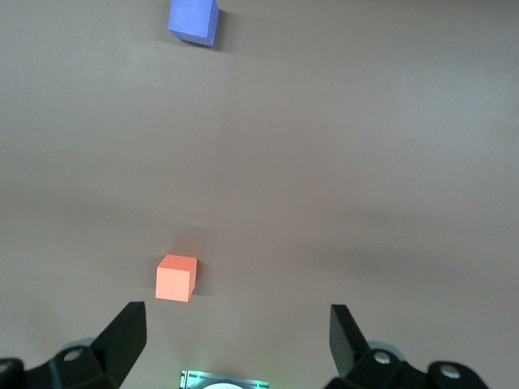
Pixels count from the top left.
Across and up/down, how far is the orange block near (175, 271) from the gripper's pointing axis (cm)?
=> left 14.1, down 12.2
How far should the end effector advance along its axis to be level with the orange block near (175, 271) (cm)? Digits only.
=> 39.1
